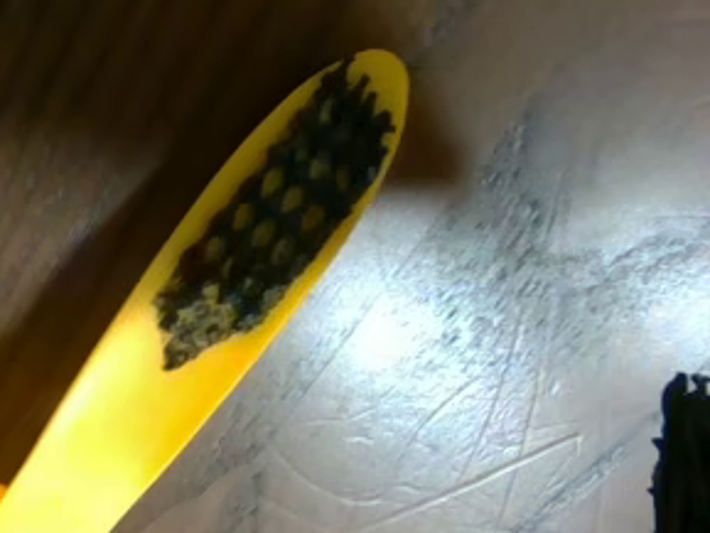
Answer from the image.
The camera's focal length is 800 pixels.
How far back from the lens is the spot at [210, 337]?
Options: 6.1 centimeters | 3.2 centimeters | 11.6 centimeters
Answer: 11.6 centimeters
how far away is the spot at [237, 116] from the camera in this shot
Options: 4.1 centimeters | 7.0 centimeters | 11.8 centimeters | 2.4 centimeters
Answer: 11.8 centimeters
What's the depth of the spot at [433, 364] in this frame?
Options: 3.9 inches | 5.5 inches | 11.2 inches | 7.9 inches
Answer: 5.5 inches
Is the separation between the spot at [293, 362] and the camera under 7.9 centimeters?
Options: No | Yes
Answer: No
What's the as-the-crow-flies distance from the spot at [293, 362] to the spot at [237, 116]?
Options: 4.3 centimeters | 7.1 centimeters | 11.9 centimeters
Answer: 4.3 centimeters
